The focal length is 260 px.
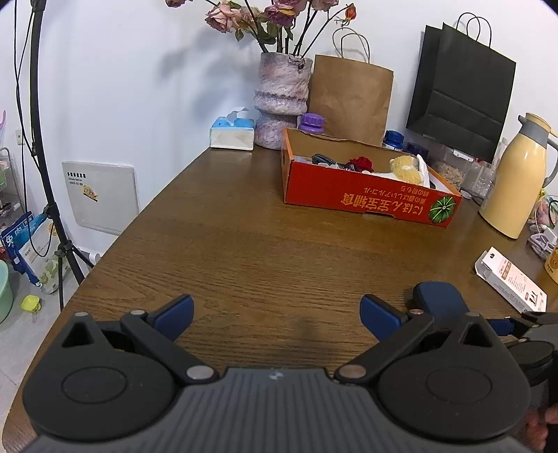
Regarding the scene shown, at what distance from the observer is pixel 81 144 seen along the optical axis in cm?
75.2

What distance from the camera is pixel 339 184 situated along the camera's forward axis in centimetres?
37.1

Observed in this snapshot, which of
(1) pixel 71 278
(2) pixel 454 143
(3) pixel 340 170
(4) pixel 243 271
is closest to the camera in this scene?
(4) pixel 243 271

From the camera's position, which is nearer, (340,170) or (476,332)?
(476,332)

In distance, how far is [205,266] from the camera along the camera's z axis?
0.264 metres

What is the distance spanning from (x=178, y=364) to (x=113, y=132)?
942mm

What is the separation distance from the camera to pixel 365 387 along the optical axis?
2.16 inches

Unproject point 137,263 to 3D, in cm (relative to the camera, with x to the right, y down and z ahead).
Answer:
(-15.0, 3.3, 24.9)

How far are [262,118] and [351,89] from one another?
23.0 centimetres

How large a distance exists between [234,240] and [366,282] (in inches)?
6.32

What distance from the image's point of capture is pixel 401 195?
38.1 centimetres

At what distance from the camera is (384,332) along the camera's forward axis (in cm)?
11.0

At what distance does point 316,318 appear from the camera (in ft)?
0.751

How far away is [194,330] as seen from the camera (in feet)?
0.654

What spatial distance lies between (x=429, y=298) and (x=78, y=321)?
280mm

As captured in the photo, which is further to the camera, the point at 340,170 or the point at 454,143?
the point at 454,143

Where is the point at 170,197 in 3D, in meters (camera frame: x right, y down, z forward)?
(-0.163, -0.054, 0.370)

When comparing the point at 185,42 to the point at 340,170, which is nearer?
the point at 340,170

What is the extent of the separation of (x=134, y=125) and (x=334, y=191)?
0.710 m

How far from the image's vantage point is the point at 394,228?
0.387 meters

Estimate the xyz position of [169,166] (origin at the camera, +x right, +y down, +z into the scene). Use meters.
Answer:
(-0.357, -0.220, 0.788)

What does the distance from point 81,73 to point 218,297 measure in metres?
0.971

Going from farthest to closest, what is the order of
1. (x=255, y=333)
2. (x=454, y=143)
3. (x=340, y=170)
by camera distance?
(x=454, y=143), (x=340, y=170), (x=255, y=333)
